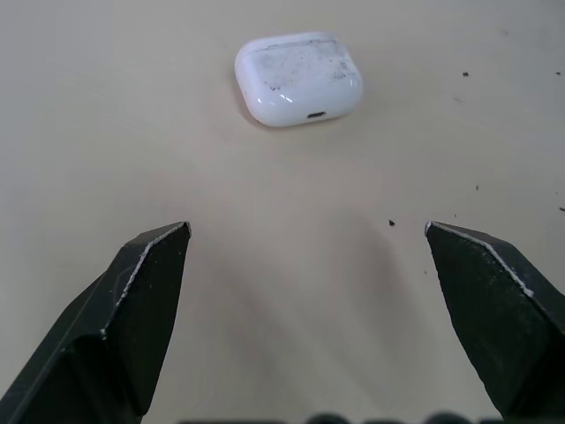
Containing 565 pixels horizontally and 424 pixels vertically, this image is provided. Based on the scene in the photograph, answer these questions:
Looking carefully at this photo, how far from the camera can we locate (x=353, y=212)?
0.414 feet

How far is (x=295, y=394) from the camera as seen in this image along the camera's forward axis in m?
0.10

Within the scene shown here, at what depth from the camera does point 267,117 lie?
0.14 meters

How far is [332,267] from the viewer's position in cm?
11.7

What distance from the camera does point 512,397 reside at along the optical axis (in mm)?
65

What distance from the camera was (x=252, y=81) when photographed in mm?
138

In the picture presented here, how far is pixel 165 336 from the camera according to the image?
2.97 inches

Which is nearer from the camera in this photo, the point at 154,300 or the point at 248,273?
the point at 154,300

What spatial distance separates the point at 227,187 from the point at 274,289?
4.1 centimetres

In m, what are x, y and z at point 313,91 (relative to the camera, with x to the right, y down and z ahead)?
(0.012, -0.047, 0.136)

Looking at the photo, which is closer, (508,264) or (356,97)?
(508,264)

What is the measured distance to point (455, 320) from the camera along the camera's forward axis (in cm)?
8.4

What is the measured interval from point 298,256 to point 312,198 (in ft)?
0.08

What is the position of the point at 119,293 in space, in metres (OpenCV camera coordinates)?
(-0.030, 0.015, 0.062)

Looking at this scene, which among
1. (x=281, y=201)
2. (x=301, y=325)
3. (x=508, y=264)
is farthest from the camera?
(x=281, y=201)

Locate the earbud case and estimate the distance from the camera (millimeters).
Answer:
[298,78], 135 millimeters

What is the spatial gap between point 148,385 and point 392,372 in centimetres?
6.6

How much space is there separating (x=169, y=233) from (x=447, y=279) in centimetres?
7.1
